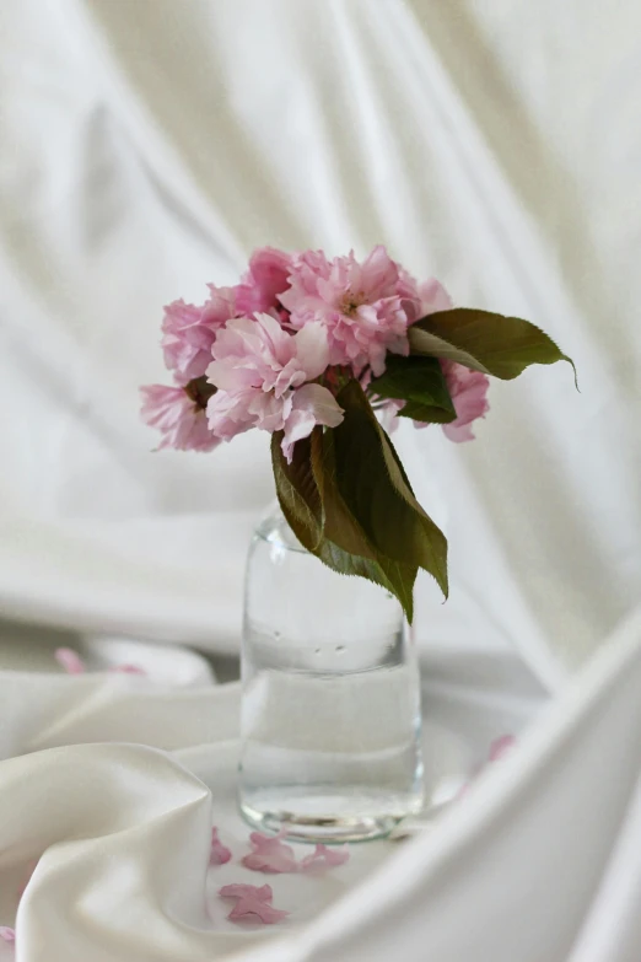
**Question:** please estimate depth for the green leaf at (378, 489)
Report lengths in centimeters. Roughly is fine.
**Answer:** 76

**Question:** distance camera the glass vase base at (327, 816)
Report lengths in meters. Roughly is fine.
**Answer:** 0.85

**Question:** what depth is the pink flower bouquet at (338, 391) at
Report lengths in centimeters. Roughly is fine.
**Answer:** 78

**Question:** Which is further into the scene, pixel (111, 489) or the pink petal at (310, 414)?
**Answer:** pixel (111, 489)

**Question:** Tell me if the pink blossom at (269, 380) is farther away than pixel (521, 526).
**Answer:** no

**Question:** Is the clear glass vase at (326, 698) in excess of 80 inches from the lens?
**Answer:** no

